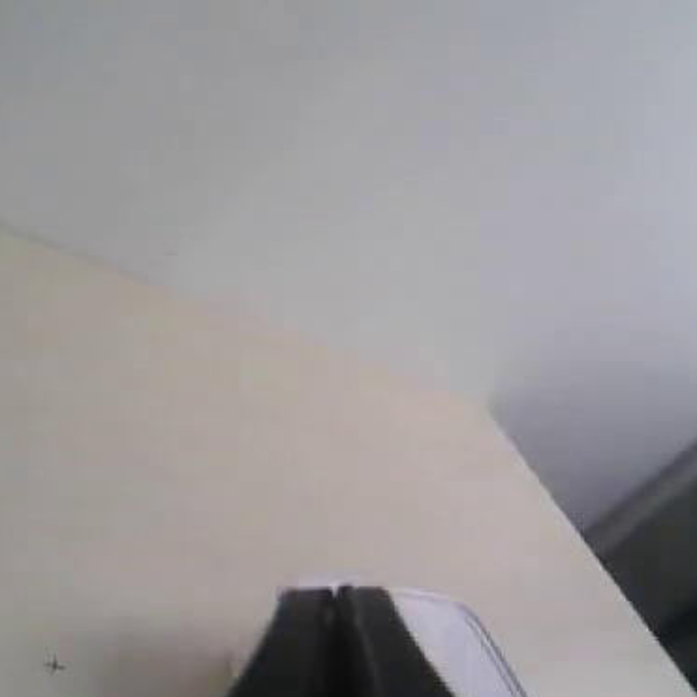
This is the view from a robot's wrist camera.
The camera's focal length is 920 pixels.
**Describe the move, relative to the hand, that would put the fingertips at the white container seen at (489, 686). Give it in cm.**
right by 9.0, then down by 25.4, then forward by 32.9

